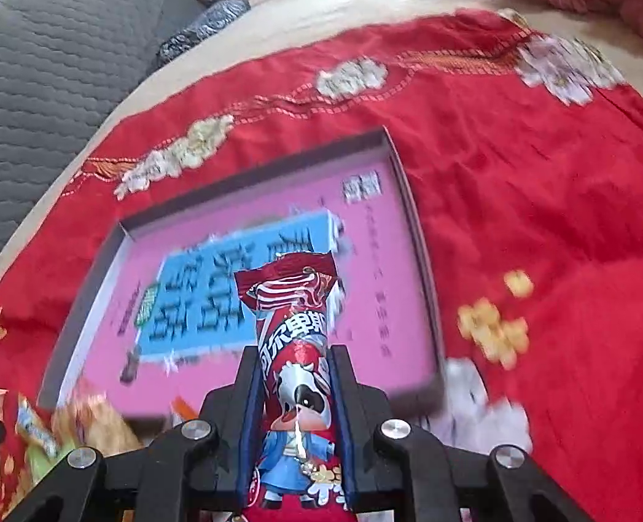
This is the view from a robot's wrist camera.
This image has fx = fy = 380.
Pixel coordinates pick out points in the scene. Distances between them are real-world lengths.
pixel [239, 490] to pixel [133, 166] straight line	0.583 m
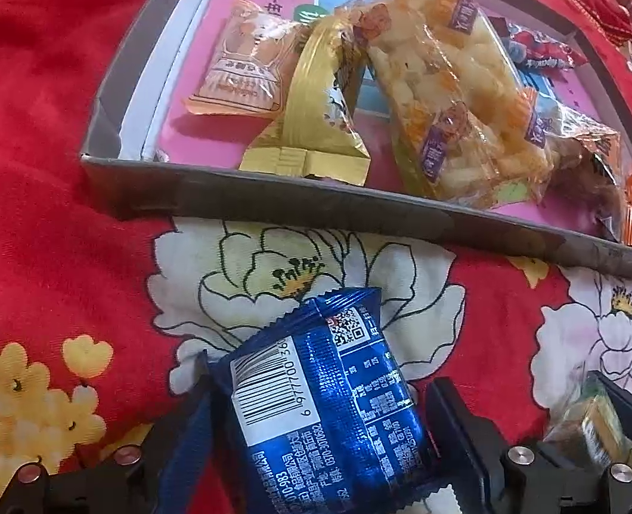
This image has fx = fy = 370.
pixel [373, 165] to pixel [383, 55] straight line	0.044 m
